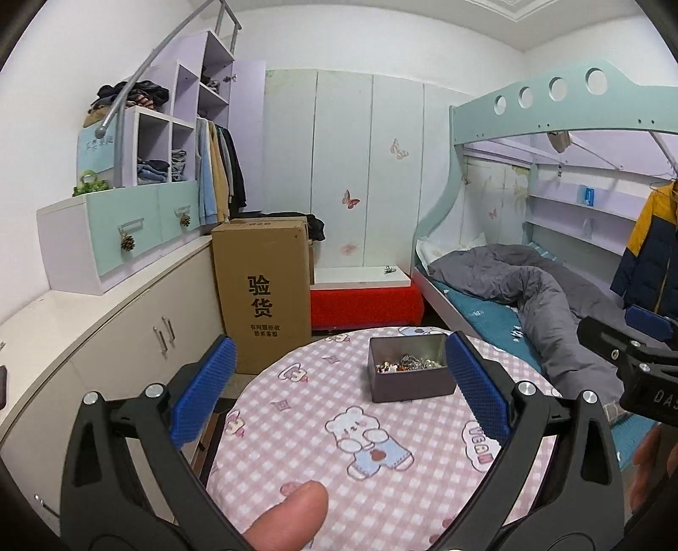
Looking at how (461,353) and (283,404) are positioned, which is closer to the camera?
(461,353)

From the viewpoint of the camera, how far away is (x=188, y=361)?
848 millimetres

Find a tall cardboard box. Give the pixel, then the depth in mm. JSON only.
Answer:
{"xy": [264, 292], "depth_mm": 1196}

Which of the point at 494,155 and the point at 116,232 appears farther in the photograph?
the point at 494,155

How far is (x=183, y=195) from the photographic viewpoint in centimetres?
100.3

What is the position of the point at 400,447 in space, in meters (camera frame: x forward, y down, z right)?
(0.282, 0.249, 0.079)

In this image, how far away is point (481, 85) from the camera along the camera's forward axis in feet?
5.244

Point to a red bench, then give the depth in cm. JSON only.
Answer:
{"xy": [365, 302], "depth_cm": 164.6}

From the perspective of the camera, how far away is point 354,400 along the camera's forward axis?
1.228 feet

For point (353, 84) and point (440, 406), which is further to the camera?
point (353, 84)

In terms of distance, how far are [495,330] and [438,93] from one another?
1.710 m

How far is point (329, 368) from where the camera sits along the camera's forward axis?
0.448m

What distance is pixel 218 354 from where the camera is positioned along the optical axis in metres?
0.092

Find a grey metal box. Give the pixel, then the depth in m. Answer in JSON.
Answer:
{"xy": [409, 377], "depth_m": 0.351}

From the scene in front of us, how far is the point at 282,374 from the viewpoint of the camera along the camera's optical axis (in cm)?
42.5

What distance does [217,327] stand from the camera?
117.3 cm

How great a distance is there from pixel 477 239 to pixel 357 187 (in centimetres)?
106.6

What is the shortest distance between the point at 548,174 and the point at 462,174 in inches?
33.99

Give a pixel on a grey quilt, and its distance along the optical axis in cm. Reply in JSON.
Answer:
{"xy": [529, 292], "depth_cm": 106.6}

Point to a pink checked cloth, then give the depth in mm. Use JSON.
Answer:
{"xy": [322, 424], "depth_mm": 325}

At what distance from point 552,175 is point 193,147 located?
2587mm

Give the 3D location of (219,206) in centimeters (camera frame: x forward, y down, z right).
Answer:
(124.8, -29.0, -63.7)
